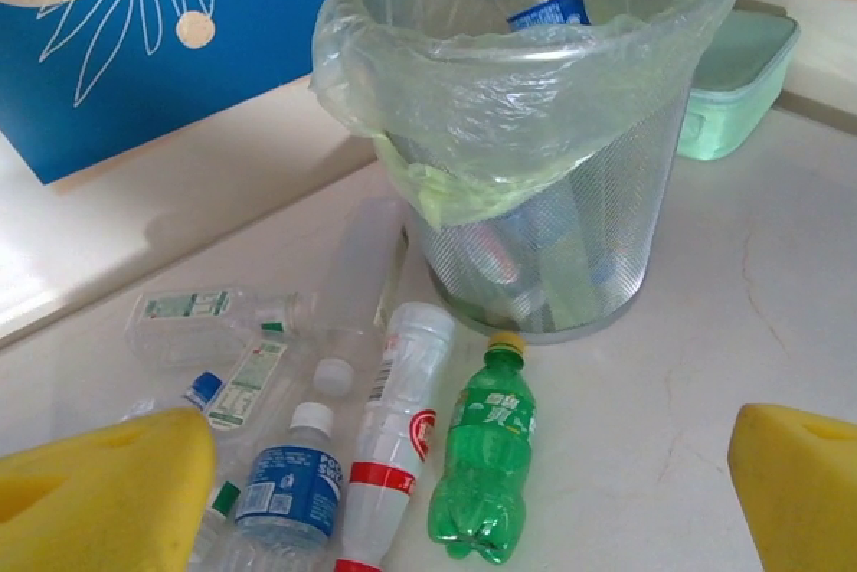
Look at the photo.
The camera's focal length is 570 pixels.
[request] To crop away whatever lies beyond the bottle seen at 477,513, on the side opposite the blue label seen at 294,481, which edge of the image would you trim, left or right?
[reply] right
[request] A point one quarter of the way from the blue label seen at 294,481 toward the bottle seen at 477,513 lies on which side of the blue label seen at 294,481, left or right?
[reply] right
